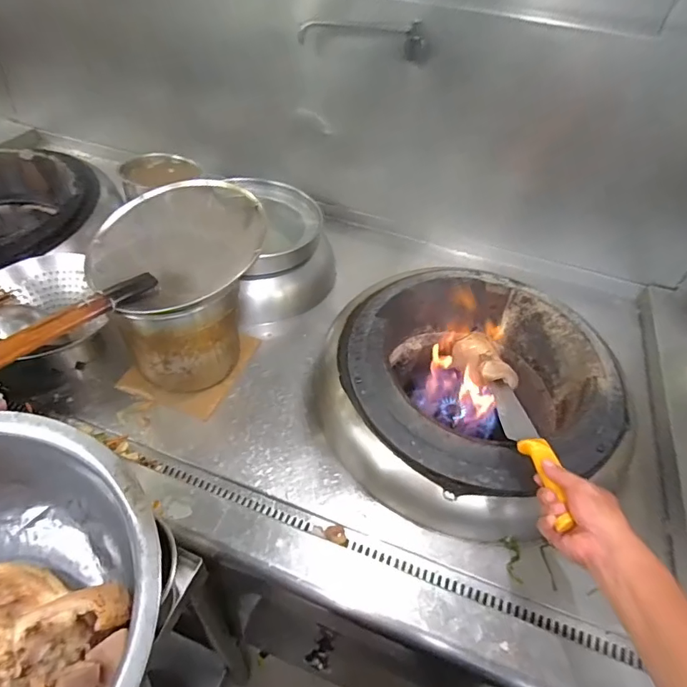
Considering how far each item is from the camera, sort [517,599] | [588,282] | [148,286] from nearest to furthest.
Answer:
1. [517,599]
2. [148,286]
3. [588,282]

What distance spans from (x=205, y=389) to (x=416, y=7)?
2.826 ft

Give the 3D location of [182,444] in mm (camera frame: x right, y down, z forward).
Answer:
(-307, 193, 881)

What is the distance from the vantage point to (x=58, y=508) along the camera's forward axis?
50.8 cm

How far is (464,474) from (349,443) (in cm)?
19.5

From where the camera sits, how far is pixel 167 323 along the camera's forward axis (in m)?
0.748

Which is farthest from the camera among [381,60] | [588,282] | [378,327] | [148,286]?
[588,282]

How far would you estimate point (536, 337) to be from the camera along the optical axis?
3.055 feet

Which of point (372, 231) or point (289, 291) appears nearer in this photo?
point (289, 291)

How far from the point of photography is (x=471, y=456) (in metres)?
0.690

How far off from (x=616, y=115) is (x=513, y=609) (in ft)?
3.378

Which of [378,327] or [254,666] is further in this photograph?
[254,666]

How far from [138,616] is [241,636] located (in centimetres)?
73.8

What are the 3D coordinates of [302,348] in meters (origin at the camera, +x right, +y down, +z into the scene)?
(-0.088, 0.012, 0.998)

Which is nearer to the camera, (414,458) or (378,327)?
(414,458)

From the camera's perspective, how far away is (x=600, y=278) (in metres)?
1.206

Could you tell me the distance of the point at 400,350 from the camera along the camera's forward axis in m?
0.997

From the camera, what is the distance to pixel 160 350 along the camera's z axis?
801mm

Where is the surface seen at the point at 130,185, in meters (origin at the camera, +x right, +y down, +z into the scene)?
(-0.500, -0.367, 1.105)

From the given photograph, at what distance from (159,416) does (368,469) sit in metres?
0.400

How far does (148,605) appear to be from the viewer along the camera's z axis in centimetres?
36.3

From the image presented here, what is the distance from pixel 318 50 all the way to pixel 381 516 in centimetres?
97.0

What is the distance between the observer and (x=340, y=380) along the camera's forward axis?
79.8cm
